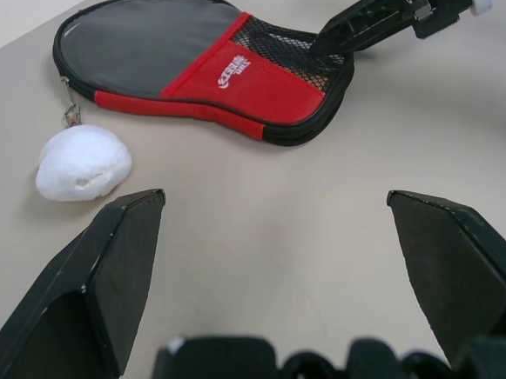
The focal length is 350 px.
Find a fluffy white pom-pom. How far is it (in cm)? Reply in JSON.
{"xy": [85, 161], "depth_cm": 20.2}
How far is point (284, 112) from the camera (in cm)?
24.5
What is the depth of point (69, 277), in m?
0.06
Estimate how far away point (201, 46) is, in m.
0.30
